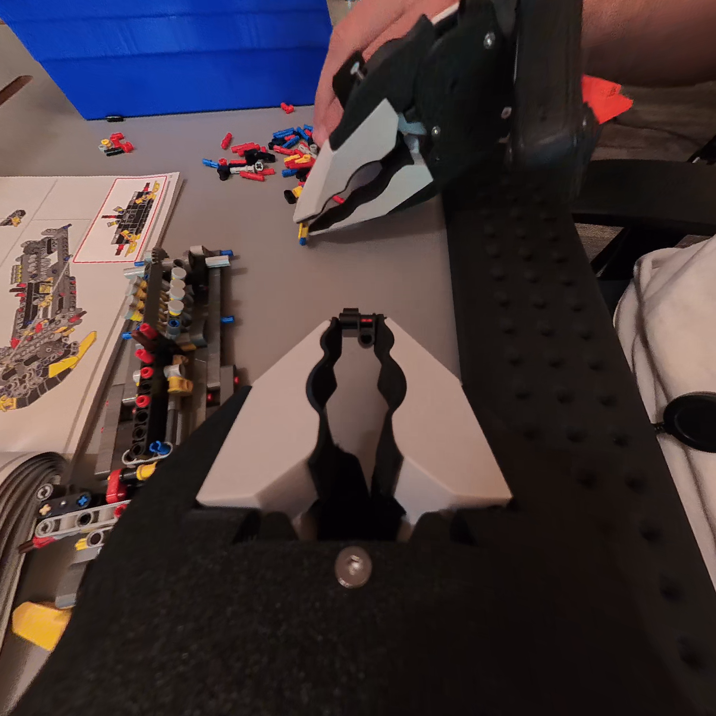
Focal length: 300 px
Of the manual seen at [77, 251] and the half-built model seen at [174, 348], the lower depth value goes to the half-built model.
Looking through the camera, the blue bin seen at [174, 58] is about 0.296 m away.
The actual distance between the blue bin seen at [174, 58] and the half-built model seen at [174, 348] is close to 0.317 m.
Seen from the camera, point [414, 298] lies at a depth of 0.225 m.
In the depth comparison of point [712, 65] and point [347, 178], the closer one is point [347, 178].
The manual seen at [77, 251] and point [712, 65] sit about 0.513 m from each other.
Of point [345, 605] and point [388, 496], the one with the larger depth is point [388, 496].
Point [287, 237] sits 0.253 m from the camera.
